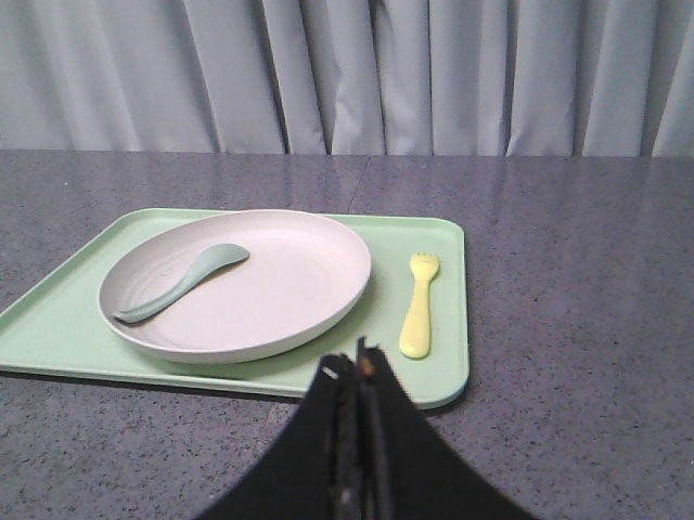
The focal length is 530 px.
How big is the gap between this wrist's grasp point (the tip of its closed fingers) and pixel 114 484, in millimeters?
260

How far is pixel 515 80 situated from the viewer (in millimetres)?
720

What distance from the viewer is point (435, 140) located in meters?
0.776

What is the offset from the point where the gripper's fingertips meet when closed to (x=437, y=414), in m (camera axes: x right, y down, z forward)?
(0.057, 0.075, 0.227)

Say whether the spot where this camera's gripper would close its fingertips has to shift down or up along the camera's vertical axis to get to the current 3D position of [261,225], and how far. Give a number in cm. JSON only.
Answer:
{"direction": "up", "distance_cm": 5.4}

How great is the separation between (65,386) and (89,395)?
0.024 m

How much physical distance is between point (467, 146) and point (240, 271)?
424 mm

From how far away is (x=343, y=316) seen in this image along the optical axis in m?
0.436

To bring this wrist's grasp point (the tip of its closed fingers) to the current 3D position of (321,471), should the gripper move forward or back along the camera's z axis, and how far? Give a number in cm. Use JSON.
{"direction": "back", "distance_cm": 4.6}

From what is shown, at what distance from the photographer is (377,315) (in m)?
0.435

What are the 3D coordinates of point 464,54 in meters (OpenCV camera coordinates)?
(0.160, -0.256, 0.712)

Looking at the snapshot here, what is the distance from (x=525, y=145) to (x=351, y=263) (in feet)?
1.316

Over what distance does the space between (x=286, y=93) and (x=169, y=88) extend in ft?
0.594

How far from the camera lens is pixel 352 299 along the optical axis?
15.94 inches

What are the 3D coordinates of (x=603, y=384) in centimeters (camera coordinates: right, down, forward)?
(17.4, 9.1, 36.0)

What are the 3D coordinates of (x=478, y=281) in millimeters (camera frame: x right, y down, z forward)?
(120, 30, 477)

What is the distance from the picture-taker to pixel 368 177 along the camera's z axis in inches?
28.07

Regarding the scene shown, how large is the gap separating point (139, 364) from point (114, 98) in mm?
574

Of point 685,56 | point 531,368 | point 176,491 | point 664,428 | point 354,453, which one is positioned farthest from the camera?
point 685,56

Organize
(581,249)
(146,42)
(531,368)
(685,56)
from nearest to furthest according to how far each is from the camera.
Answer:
(531,368), (581,249), (685,56), (146,42)

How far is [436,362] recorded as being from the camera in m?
0.383

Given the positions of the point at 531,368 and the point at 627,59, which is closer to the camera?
the point at 531,368

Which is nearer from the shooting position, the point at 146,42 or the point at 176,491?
the point at 176,491

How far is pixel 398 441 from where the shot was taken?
0.078 meters

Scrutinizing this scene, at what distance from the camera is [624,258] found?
0.499 m

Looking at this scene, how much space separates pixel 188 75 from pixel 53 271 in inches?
15.67
